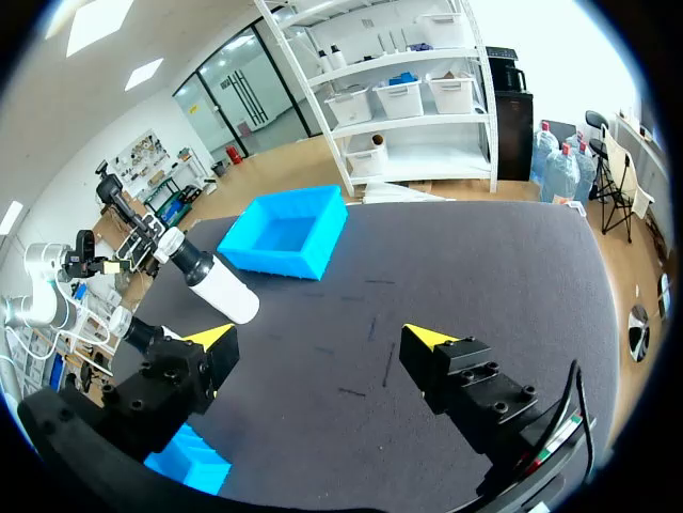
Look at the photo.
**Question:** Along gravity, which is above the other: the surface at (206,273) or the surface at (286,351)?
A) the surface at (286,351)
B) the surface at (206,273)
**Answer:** B

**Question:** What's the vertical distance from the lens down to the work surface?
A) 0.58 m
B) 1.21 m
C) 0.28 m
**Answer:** C

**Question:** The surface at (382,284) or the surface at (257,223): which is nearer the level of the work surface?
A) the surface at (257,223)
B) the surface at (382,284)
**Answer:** B

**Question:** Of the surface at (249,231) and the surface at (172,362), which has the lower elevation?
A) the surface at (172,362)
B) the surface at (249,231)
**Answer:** B

